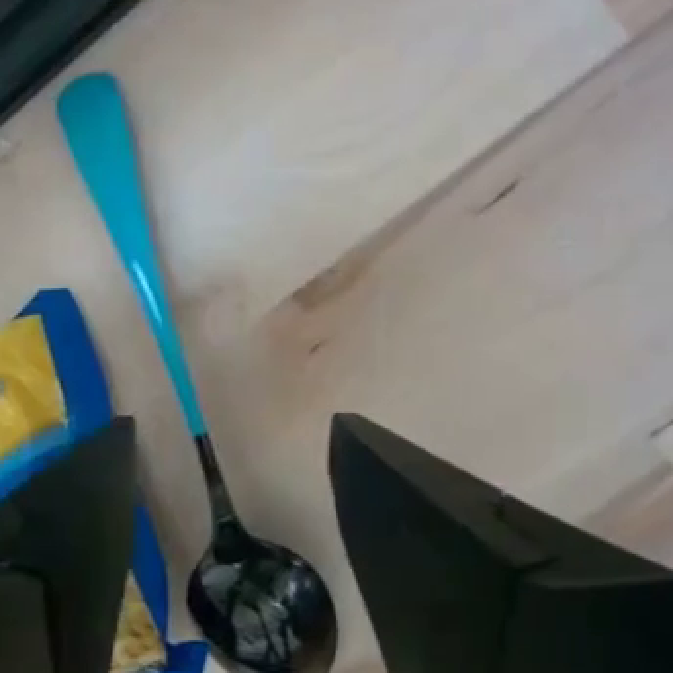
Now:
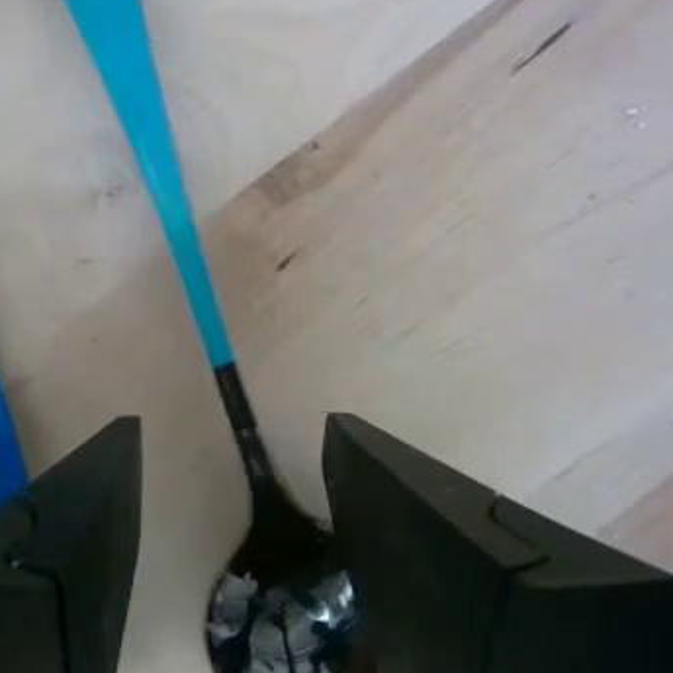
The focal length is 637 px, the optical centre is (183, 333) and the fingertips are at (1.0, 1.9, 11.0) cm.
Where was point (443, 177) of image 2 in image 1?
[426, 289]
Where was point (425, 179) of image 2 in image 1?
[413, 291]
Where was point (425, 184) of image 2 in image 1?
[413, 295]
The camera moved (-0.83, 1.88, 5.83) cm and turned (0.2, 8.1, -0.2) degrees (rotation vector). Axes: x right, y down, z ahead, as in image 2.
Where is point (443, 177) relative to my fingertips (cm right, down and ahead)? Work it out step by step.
Same point in image 1: (426, 289)
Lens distortion: small
Corrected for the turn = (426, 289) rotated by (-0.2, -8.1, 0.2) degrees = (328, 294)
Parallax in y = 294 - 177 = 117 px
Pixels from centre = 294 - 333 = -39 px
Depth = (focal length * move down - pixels from centre * move ahead) / parallax = (637 * 1.88 - (-39) * 5.83) / 117 = (1197.56 - (-227.37)) / 117 = 1424.93 / 117 = 12.2 cm
Right of the camera = (x - centre x) * depth / focal length = (443 - 183) * 12.2 / 637 = 5.0 cm
Down from the camera = (y - centre y) * depth / focal length = (177 - 333) * 12.2 / 637 = -3.0 cm
Offset = (right, down, depth) - fingertips = (5.0, -3.0, 12.2) - (1.0, 1.9, 11.0) = (4.0, -4.9, 1.2) cm
If I closed now, would that point be between the fingertips? no
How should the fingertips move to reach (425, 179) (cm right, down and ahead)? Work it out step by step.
Same point in image 1: (413, 291)
Lens distortion: small
Corrected for the turn = (413, 291) rotated by (-0.2, -8.1, 0.2) degrees = (316, 295)
Parallax in y = 295 - 179 = 116 px
Pixels from centre = 295 - 333 = -38 px
Depth = (focal length * move down - pixels from centre * move ahead) / parallax = (637 * 1.88 - (-38) * 5.83) / 116 = (1197.56 - (-221.54)) / 116 = 1419.1 / 116 = 12.2 cm
Right of the camera = (x - centre x) * depth / focal length = (425 - 183) * 12.2 / 637 = 4.6 cm
Down from the camera = (y - centre y) * depth / focal length = (179 - 333) * 12.2 / 637 = -2.9 cm
Offset = (right, down, depth) - fingertips = (4.6, -2.9, 12.2) - (1.0, 1.9, 11.0) = (3.6, -4.8, 1.2) cm
If I closed now, would that point be between the fingertips? no
